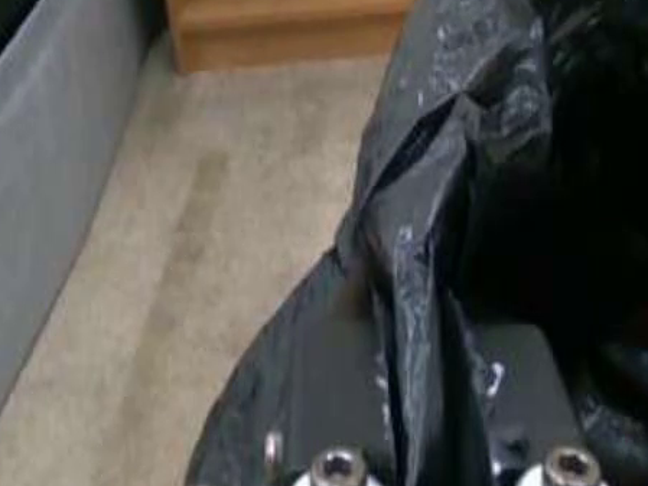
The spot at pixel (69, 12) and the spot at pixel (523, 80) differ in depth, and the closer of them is the spot at pixel (523, 80).
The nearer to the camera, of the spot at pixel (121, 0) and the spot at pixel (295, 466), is the spot at pixel (295, 466).
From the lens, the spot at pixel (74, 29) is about ninety-one centimetres away.
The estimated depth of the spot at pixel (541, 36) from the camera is fifteen centimetres.
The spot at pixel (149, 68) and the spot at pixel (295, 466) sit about one hundred fifteen centimetres from each other.
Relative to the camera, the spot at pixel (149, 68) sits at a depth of one hundred nineteen centimetres.
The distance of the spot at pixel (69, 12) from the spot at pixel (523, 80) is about eighty-six centimetres.
